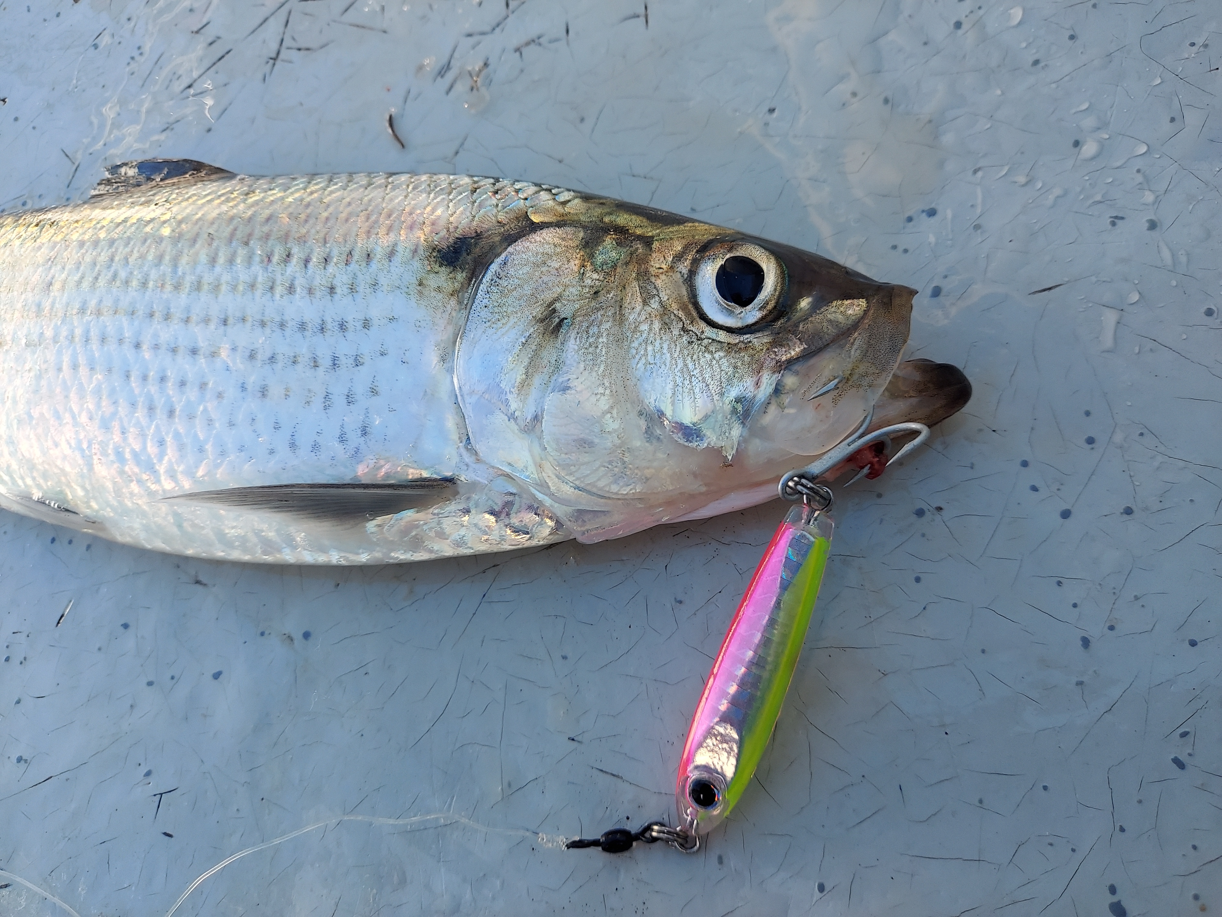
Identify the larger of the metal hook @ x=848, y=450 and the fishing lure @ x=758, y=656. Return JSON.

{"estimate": "fishing lure"}

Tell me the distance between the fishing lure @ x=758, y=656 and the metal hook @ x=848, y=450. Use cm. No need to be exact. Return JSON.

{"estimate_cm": 4}

